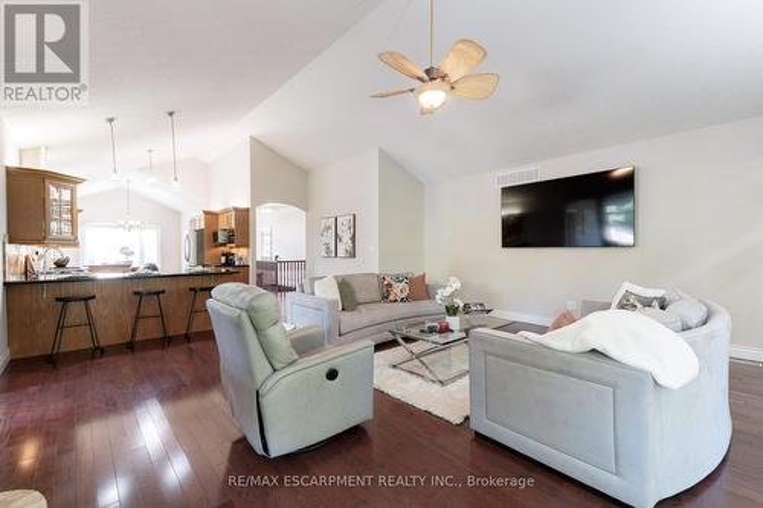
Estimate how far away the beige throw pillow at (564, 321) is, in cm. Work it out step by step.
Edges: (549, 329), (576, 316)
Physical size: about 19.4 cm
Apparent size = sqrt((576 - 549)^2 + (329 - 316)^2) = 30 px
Focal length: about 360 px
Depth = focal length * physical size / apparent size = 360 * 19.4 / 30 = 232.8 cm
